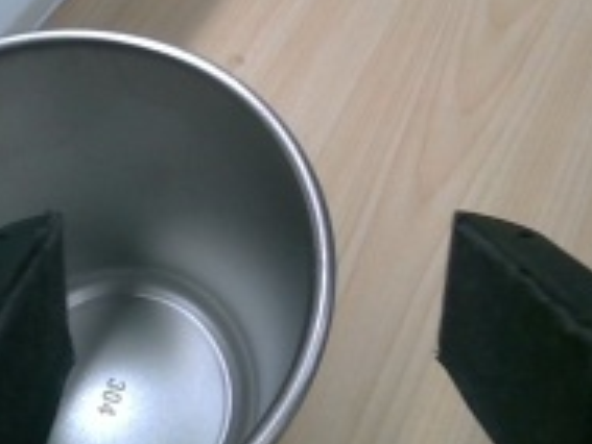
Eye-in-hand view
Which is at a greater distance from the camera, point (136, 85) or point (336, 342)?
Point (336, 342)
From the camera's point of view, is the steel mug at pixel (151, 333) more than 33 cm away? Return a boolean.
False
I'm wondering how far the steel mug at pixel (151, 333) is from point (349, 145). (Unit: centimeters)
Around 9.4 cm
In three-dimensional space, how far apart are point (336, 342) and point (374, 123) (centimeters)?
Around 8.0 cm
Give me the range from the camera to point (364, 348). (Unit: centimeters)
Around 20.4 cm
Find the depth of point (374, 123). (Unit: centimeters)
Around 24.1 cm
the depth at point (515, 179) (centimeters)?
Around 23.8 cm
how far is it point (515, 179) to point (136, 85)
(Unit: centimeters)
Around 15.0 cm
